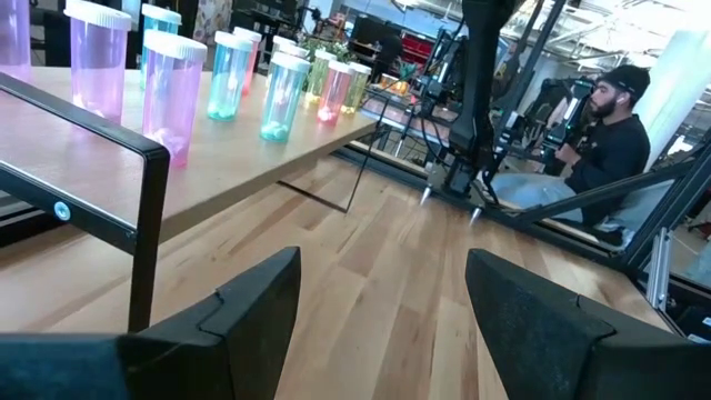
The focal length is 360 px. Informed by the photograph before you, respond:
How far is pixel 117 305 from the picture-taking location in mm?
270

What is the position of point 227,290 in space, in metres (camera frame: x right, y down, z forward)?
(-0.027, 0.018, 0.075)

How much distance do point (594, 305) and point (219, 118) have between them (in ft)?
0.874

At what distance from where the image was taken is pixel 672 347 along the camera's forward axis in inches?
1.82

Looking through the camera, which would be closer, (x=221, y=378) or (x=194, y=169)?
(x=221, y=378)

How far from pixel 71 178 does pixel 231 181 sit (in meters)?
0.066

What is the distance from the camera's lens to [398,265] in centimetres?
45.7

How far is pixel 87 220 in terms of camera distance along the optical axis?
144mm

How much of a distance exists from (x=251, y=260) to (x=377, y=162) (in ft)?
1.471

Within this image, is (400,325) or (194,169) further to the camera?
(400,325)

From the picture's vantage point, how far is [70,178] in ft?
0.494

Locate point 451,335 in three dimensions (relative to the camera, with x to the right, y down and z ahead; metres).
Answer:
(0.096, 0.135, 0.367)

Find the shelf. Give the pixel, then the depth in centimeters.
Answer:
(278,156), 24.2 centimeters

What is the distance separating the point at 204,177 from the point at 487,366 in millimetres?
307

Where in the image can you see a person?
[606,132]

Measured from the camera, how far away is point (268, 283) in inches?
3.07

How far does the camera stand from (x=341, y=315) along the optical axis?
342 mm

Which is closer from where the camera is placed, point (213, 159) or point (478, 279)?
point (478, 279)

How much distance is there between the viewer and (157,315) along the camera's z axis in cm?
27.4
